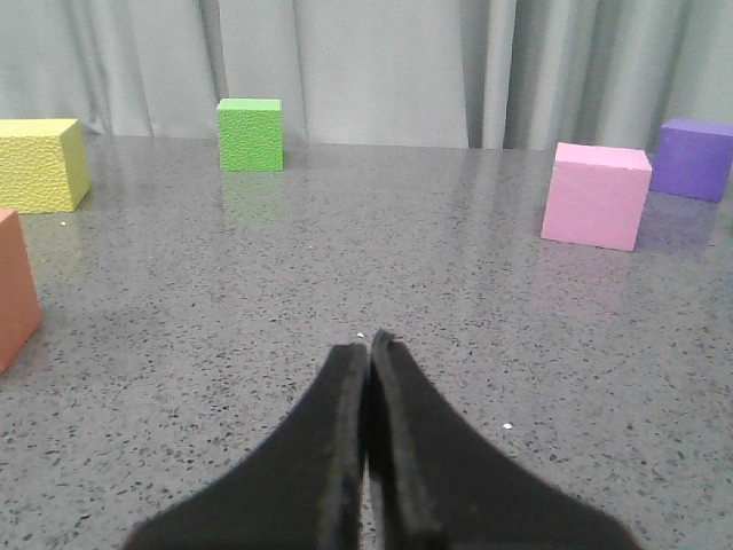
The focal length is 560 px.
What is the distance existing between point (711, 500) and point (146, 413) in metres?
0.215

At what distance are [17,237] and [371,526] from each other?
0.699 feet

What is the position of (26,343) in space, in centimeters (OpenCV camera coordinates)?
(-16.5, 4.5, 27.5)

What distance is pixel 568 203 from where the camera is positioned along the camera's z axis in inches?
15.76

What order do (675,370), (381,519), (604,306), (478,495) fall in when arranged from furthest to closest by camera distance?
(604,306)
(675,370)
(381,519)
(478,495)

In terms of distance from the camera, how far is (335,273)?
353mm

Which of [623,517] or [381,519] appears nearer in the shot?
[381,519]

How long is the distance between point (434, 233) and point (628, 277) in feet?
0.440

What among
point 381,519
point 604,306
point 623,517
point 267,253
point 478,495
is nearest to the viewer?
point 478,495

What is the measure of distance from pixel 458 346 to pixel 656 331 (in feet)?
0.360

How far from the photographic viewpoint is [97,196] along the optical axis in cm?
47.5

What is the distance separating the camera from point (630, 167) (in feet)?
1.244

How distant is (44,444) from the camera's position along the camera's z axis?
214 millimetres

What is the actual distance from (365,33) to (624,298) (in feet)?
1.440

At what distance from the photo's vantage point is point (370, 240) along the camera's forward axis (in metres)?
0.406

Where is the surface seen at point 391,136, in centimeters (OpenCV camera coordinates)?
(2.9, -13.7, 68.1)

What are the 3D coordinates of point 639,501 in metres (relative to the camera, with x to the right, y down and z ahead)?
(0.095, 0.088, 0.197)

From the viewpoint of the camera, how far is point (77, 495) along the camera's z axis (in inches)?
7.57

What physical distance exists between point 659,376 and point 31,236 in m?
0.397

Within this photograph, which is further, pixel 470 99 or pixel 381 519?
pixel 470 99

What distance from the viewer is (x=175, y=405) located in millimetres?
236

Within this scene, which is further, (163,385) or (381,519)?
(163,385)

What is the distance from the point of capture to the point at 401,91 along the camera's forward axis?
0.661m
